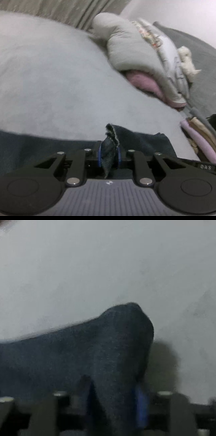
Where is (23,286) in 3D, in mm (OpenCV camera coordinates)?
(-176, -85, 494)

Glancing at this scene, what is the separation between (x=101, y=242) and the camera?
1.428 ft

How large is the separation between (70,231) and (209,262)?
0.423 metres

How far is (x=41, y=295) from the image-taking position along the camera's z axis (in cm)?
41.5

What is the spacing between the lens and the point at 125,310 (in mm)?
158

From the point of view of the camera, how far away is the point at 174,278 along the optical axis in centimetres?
26.3

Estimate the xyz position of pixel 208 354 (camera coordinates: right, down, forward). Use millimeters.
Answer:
(78, 21, 183)

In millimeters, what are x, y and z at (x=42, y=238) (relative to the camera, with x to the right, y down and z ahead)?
(-191, -261, 681)

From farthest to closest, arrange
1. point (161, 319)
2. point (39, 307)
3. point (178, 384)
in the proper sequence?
point (39, 307), point (161, 319), point (178, 384)

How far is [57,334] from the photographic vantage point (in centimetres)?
17.2

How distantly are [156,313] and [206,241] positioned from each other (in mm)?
121

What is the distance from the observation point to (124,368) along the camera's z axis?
13.5cm

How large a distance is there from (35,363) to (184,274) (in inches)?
7.04

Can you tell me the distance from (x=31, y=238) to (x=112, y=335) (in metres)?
0.721

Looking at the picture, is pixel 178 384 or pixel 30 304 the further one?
pixel 30 304

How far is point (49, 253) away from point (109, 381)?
480 millimetres

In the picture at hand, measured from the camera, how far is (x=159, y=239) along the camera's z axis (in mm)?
337

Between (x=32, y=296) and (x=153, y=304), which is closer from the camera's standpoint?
(x=153, y=304)

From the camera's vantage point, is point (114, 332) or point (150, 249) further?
point (150, 249)

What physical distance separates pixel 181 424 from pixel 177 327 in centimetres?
15.3

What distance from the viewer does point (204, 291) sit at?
22.7cm

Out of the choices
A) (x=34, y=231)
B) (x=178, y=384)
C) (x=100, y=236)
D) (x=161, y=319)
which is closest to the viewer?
(x=178, y=384)

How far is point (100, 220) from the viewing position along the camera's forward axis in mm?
526
